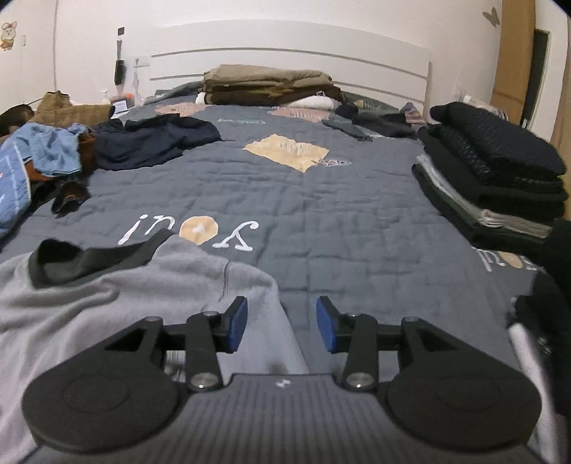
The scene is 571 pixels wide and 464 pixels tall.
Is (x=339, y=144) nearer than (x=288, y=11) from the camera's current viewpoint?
Yes

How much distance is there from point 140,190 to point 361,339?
488 millimetres

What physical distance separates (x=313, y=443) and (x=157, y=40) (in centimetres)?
194.6

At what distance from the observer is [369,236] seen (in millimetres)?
381

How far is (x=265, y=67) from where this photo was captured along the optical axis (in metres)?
1.12

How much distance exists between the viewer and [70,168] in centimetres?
41.6

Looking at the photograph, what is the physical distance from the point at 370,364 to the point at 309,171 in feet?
1.78

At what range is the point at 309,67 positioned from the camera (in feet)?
4.21

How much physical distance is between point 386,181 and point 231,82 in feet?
3.06

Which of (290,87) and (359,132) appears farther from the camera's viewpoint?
(290,87)

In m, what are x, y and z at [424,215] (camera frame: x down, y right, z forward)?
(-0.045, 0.266, 0.444)

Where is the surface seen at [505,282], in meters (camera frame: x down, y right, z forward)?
(0.068, 0.352, 0.305)

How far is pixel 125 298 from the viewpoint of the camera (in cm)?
25.3

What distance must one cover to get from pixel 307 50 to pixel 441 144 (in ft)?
3.76

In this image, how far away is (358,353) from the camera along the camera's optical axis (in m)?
0.07

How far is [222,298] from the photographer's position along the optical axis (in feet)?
0.88

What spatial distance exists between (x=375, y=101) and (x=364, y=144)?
2.588 ft

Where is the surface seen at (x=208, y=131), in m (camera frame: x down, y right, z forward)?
(-0.316, -0.215, 0.715)

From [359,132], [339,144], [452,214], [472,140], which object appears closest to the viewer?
[472,140]

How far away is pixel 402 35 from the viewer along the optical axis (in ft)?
3.67

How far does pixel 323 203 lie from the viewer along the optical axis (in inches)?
17.95

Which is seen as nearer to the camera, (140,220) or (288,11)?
(140,220)

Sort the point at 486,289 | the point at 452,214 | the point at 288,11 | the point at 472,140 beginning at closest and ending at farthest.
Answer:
1. the point at 486,289
2. the point at 472,140
3. the point at 452,214
4. the point at 288,11
